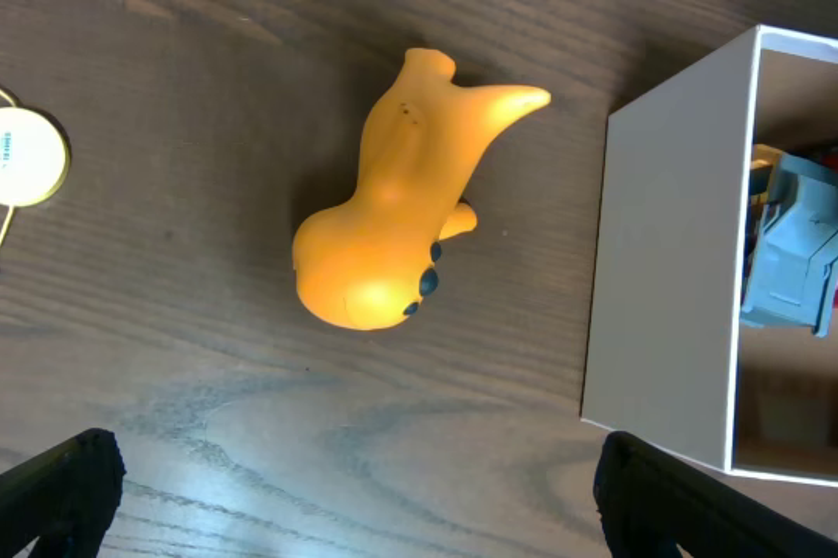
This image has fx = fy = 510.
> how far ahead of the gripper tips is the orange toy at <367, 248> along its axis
approximately 13 cm
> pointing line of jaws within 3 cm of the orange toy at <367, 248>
yep
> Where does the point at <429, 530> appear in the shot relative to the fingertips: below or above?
below
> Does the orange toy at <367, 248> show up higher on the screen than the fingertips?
yep
